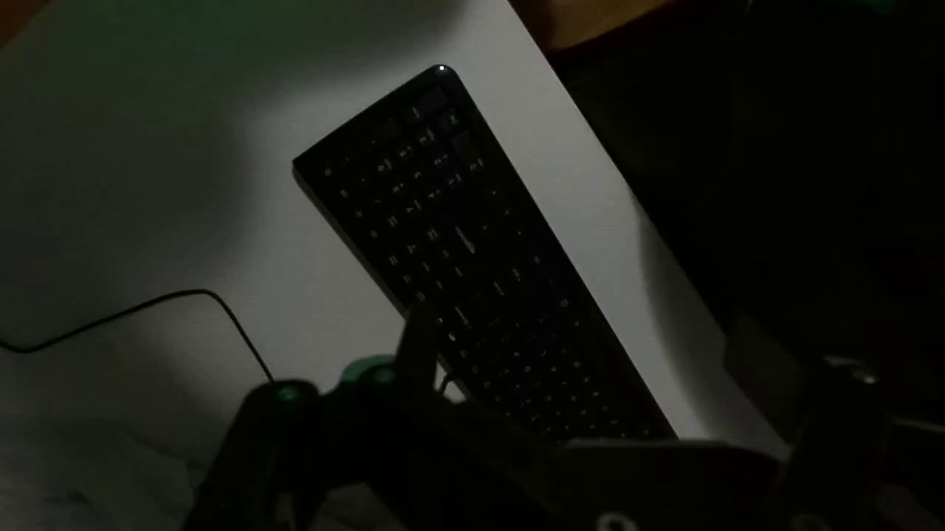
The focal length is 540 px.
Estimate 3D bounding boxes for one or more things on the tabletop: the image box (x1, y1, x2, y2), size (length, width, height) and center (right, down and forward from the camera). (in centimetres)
black keyboard: [294, 66, 674, 441], [39.0, 13.7, 1.9], [2.7, 3.8, 46.3] cm

